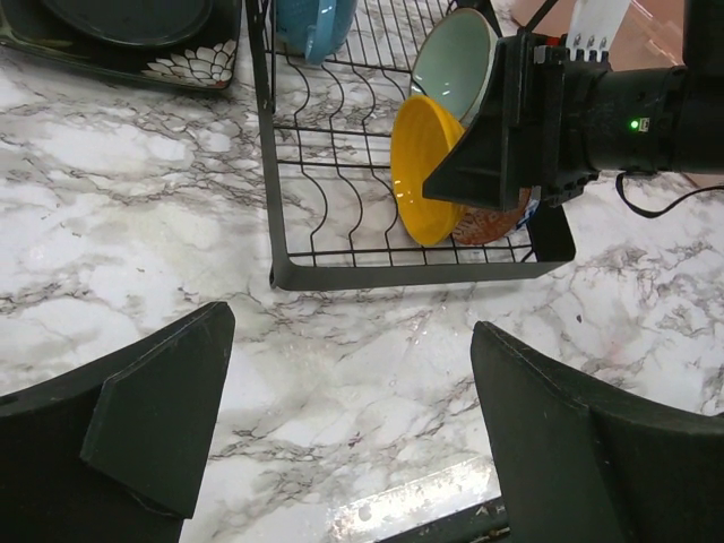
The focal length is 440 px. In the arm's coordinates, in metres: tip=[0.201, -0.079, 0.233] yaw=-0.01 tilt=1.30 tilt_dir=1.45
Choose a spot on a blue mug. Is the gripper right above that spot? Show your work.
Blue mug: pixel (315, 27)
Where the gripper would land: (258, 407)
Offset right in the image ~ 0.011 m
Offset up in the image ~ 0.322 m
Image right, in the arm's axes = (cos(yaw), sin(yaw)) = (cos(-0.01), sin(-0.01)) = (1.000, -0.010)
Image up, in the arm's axes = (-sin(yaw), cos(yaw)) = (0.010, 1.000)
Move = offset right * image right + offset up * image up = 0.011 * (1.000, -0.010) + 0.322 * (0.010, 1.000) = (0.014, 0.322) m
Target = tip + move = (0.201, -0.079) + (0.014, 0.322) = (0.215, 0.243) m
Length of the move = sqrt(0.014**2 + 0.322**2) = 0.322 m
Lined up (within 0.02 m)? 0.322 >= 0.02, so no
